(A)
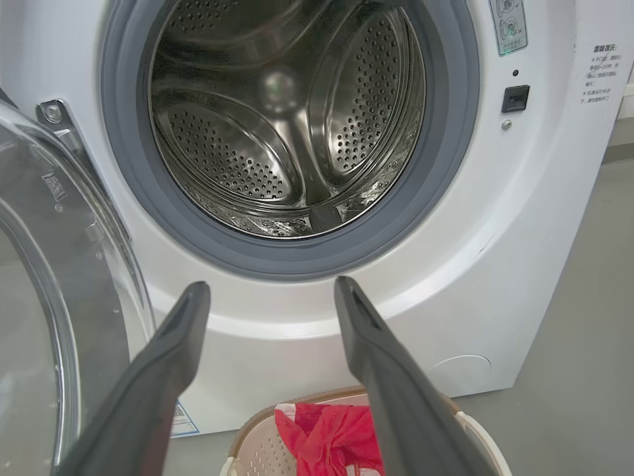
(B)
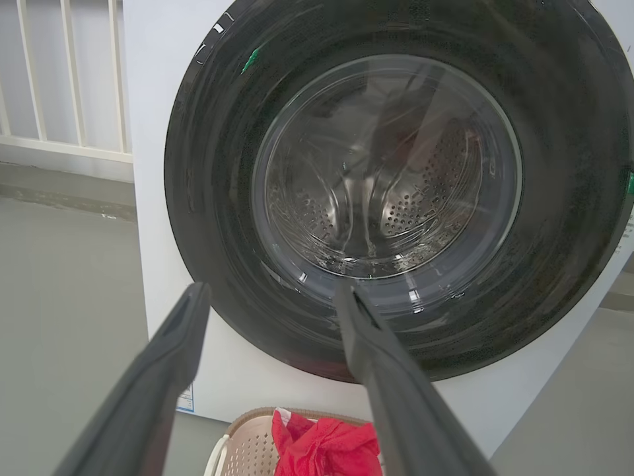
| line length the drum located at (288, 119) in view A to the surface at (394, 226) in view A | 323 millimeters |
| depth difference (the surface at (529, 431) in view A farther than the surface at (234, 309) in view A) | 104 millimeters |
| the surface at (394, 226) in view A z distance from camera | 337 millimeters |
